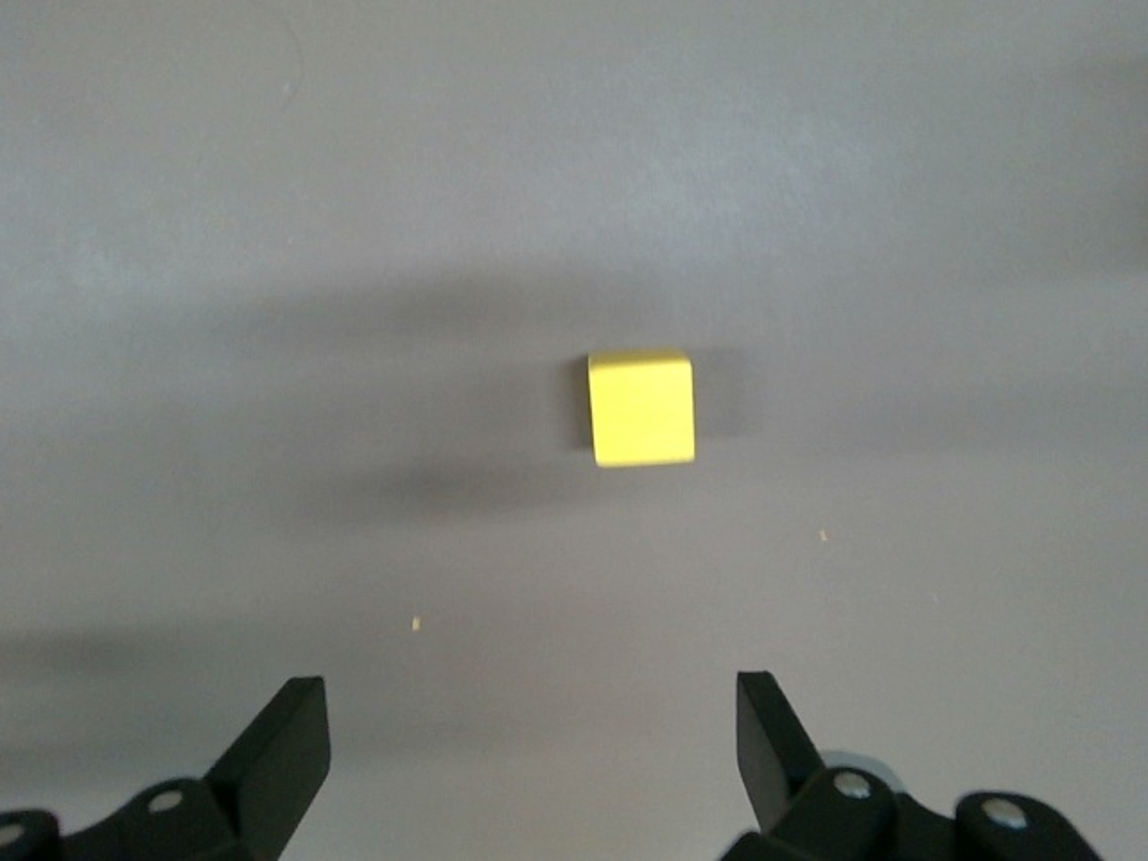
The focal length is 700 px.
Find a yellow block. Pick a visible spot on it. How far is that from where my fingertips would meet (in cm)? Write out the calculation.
Where the fingertips would meet: at (532, 686), depth ≈ 16.4 cm
Yellow block: at (639, 386), depth ≈ 32.6 cm
Forward = object depth - fingertip depth = 32.6 - 16.4 = 16.2 cm
Right of the fingertips ≈ 3.9 cm
Down from the fingertips ≈ -8.2 cm
Distance = sqrt(forward^2 + right^2 + down^2) = sqrt(16.2^2 + 3.9^2 + (-8.2)^2) = 18.6 cm
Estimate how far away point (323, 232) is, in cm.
35.7
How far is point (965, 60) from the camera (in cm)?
33.4
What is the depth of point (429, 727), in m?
0.43
